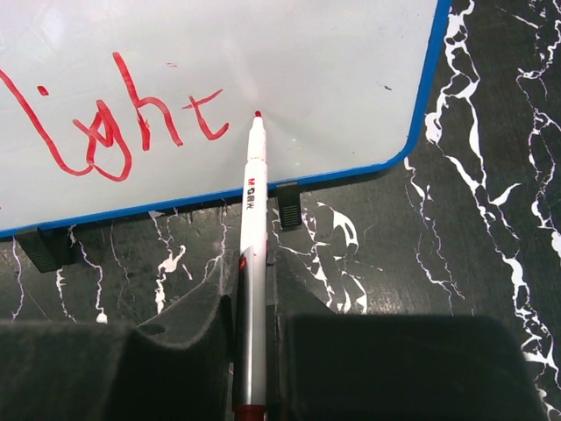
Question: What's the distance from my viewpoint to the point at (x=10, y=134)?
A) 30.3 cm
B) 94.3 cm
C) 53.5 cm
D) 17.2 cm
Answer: D

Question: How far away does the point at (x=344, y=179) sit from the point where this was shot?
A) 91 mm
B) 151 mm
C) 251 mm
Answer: C

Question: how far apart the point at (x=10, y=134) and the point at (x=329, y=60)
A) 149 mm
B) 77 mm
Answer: A

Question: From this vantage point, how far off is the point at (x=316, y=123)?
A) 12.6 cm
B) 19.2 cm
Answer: B

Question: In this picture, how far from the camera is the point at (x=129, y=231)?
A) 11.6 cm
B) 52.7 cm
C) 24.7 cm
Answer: C

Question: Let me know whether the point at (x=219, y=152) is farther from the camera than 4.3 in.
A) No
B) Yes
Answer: B

